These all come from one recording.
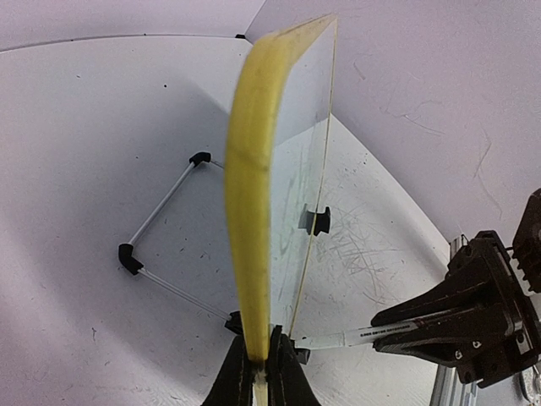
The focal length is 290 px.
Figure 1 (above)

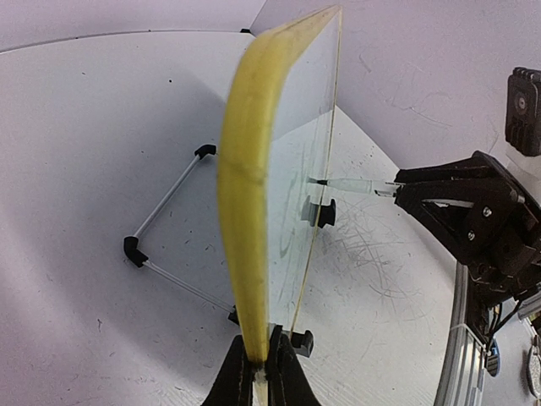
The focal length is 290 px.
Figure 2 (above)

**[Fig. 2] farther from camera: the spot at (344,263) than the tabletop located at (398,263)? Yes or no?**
No.

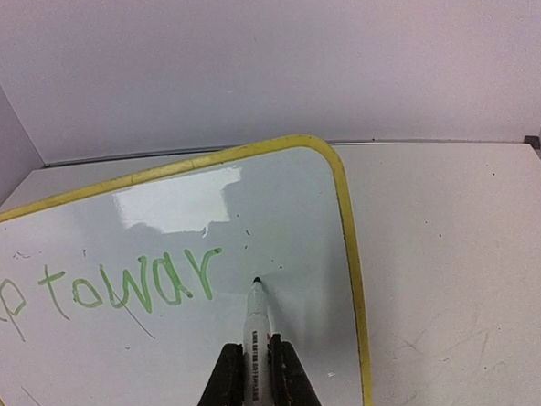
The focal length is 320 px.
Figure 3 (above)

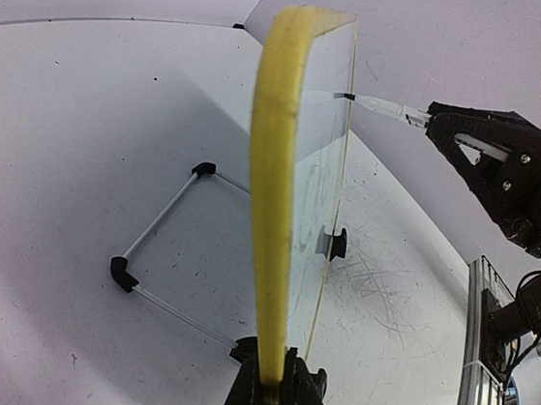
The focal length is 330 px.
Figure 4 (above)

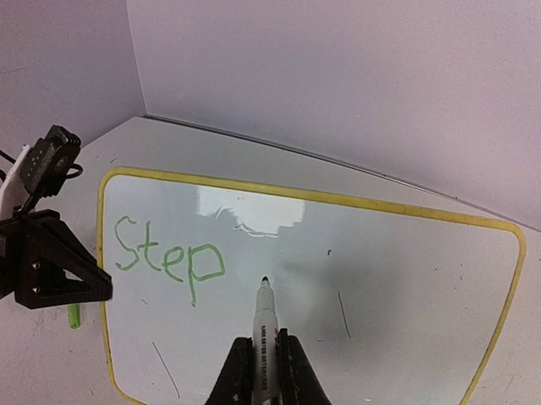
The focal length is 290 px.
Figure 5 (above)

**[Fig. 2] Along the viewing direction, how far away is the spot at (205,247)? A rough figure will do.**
248mm.

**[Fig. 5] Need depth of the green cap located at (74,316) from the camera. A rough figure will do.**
297mm.

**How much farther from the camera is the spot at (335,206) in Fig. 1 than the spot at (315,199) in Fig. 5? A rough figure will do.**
232mm.

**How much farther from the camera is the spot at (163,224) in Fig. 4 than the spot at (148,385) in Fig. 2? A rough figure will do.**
97mm.

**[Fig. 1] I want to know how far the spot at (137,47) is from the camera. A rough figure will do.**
396mm.

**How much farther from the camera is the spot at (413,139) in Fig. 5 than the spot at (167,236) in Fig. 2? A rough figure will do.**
240mm.

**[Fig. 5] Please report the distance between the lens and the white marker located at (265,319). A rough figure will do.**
95mm.

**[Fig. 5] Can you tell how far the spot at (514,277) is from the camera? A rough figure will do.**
138mm.

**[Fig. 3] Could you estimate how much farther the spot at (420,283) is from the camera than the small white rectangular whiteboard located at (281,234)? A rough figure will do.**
138mm.

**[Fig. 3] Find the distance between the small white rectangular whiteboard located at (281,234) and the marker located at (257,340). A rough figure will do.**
55mm.

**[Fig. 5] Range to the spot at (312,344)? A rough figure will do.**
170mm.

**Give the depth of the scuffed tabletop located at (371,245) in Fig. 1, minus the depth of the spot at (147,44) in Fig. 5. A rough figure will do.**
-269mm.

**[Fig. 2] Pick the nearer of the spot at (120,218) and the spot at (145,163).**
The spot at (120,218).

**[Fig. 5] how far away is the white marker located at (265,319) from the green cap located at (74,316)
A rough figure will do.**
332mm.

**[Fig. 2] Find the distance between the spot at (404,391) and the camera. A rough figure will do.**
248mm.

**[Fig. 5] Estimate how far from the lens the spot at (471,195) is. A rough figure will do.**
466mm.

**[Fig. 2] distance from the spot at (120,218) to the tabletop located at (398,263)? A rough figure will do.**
359mm.

